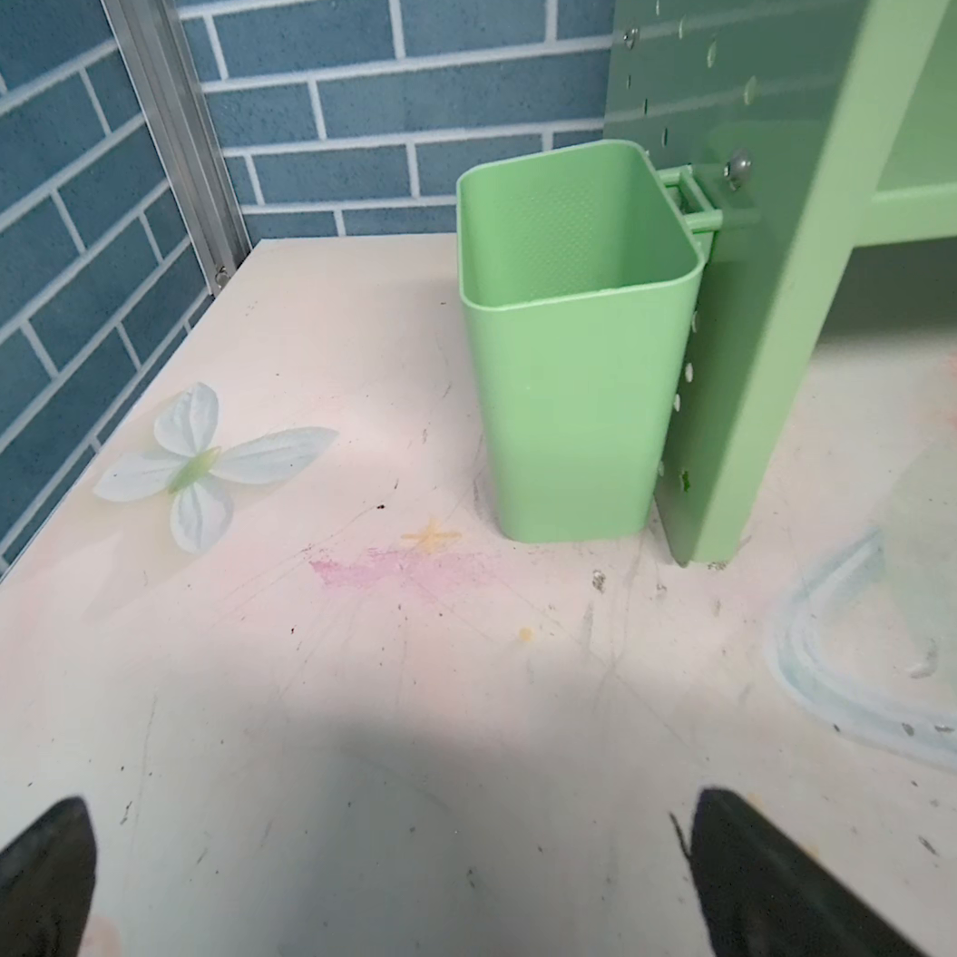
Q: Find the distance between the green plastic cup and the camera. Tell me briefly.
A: That's 16.4 centimetres.
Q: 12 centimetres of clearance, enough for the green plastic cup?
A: yes
